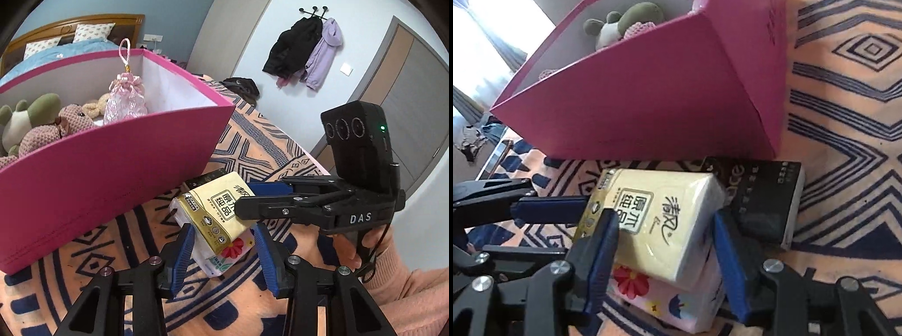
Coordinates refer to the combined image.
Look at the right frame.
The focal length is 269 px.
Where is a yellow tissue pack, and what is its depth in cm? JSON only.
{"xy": [665, 224], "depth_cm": 11.5}
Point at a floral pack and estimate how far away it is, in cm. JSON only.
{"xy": [674, 303], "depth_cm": 11.6}
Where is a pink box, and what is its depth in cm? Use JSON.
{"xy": [674, 102], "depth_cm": 14.5}
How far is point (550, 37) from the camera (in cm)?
33.9
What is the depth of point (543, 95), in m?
0.185
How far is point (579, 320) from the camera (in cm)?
6.6
